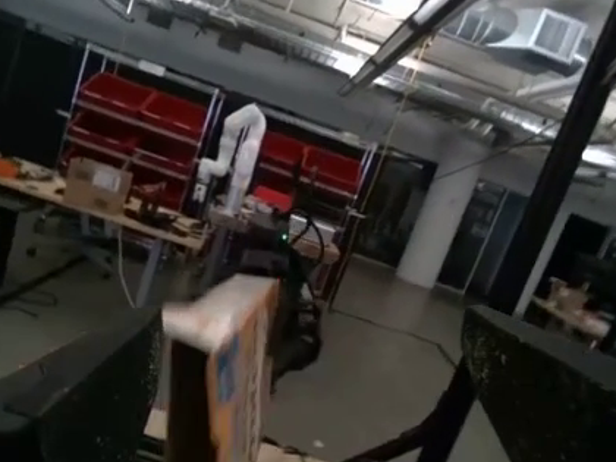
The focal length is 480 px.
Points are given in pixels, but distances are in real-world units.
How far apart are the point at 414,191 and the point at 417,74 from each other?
126.4 centimetres

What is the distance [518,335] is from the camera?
0.090 metres

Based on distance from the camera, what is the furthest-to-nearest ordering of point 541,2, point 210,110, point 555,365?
point 210,110, point 541,2, point 555,365

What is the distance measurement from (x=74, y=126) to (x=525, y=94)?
402.3cm

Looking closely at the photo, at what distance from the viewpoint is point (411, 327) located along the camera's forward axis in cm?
530.1

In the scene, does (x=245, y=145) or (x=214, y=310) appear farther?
(x=245, y=145)

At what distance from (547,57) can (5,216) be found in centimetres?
388.5

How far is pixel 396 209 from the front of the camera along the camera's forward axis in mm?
5483

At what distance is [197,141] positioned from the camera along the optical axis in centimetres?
440.9

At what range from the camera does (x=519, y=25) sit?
3587 millimetres

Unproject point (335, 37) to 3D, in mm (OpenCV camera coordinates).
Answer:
(259, -1900, 4752)

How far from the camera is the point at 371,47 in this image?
4764 millimetres

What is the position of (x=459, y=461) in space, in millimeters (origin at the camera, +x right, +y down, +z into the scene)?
(957, 1456, 2993)

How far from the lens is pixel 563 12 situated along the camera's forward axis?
3601 mm

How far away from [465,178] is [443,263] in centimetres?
99.0

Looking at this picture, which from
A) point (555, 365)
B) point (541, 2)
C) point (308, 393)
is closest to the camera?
point (555, 365)

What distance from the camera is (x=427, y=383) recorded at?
406.1 centimetres

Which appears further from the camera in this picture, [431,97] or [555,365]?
[431,97]

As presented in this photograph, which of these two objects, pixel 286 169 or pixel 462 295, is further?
pixel 462 295

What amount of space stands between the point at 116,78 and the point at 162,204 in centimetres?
163.5

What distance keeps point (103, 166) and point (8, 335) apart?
3.636ft

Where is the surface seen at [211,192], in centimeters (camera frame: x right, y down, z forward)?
(-58.1, -22.8, 284.5)

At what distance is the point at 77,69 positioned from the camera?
155.09 inches
